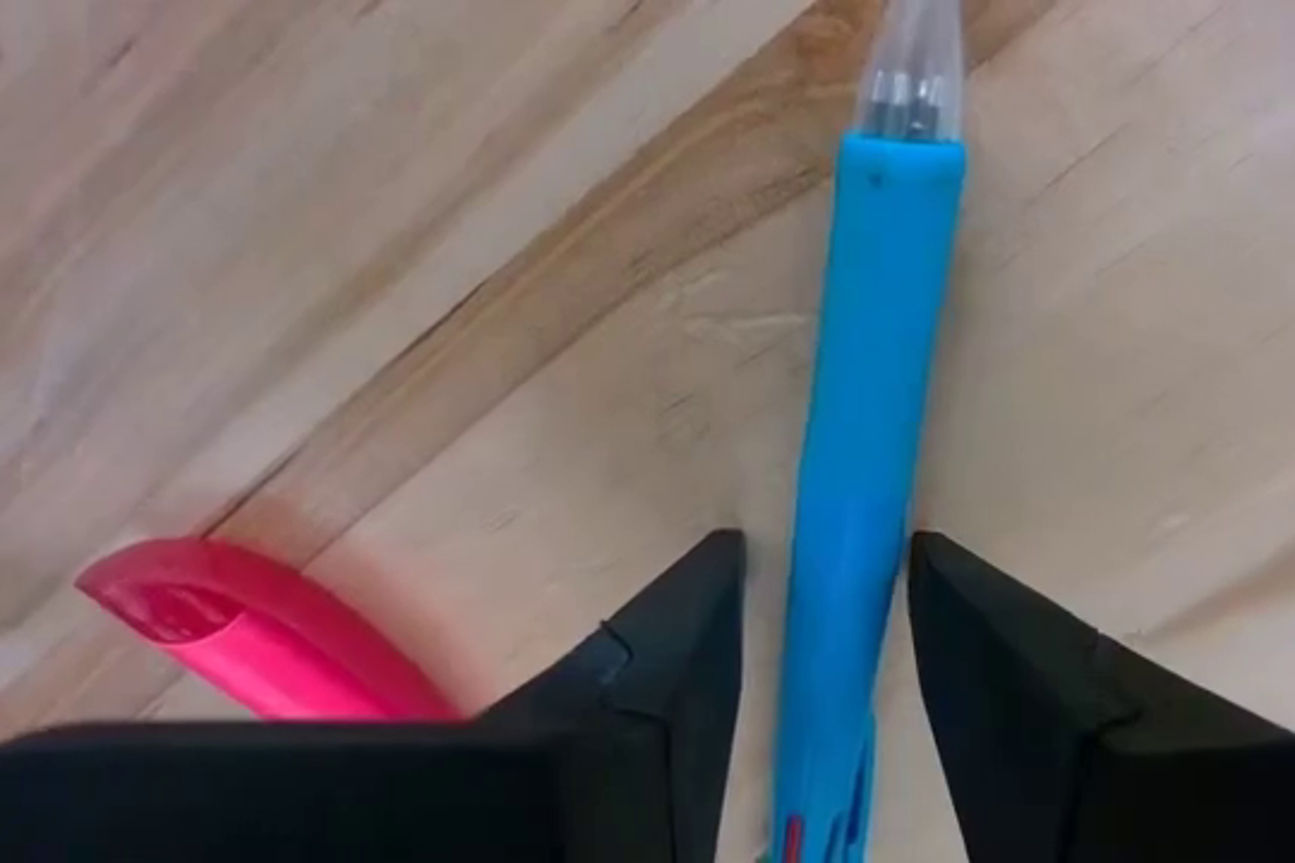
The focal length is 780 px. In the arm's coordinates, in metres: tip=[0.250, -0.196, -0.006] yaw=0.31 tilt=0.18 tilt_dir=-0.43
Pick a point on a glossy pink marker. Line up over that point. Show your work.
Glossy pink marker: pixel (255, 636)
Where the gripper would land: (835, 573)
Offset right in the image: about -0.074 m
Offset up in the image: about 0.002 m
Image right, in the arm's axes = (cos(yaw), sin(yaw)) = (cos(0.31), sin(0.31)) = (0.952, 0.305)
Image up, in the arm's axes = (-sin(yaw), cos(yaw)) = (-0.305, 0.952)
Move = offset right * image right + offset up * image up = -0.074 * (0.952, 0.305) + 0.002 * (-0.305, 0.952) = (-0.071, -0.021) m
Goal = tip + move = (0.250, -0.196) + (-0.071, -0.021) = (0.179, -0.217) m
Distance to move = sqrt((-0.071)^2 + (-0.021)^2) = 0.074 m
Lined up already (within 0.02 m)? 0.074 >= 0.02, so no
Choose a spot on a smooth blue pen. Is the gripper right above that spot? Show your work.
Smooth blue pen: pixel (866, 456)
Where the gripper would land: (835, 573)
Offset right in the image: about 0.001 m
Offset up in the image: about 0.025 m
Image right, in the arm's axes = (cos(yaw), sin(yaw)) = (cos(0.31), sin(0.31)) = (0.952, 0.305)
Image up, in the arm's axes = (-sin(yaw), cos(yaw)) = (-0.305, 0.952)
Move = offset right * image right + offset up * image up = 0.001 * (0.952, 0.305) + 0.025 * (-0.305, 0.952) = (-0.007, 0.024) m
Goal = tip + move = (0.250, -0.196) + (-0.007, 0.024) = (0.243, -0.172) m
Distance to move = sqrt((-0.007)^2 + 0.024^2) = 0.025 m
Lined up (within 0.02 m)? 0.025 >= 0.02, so no
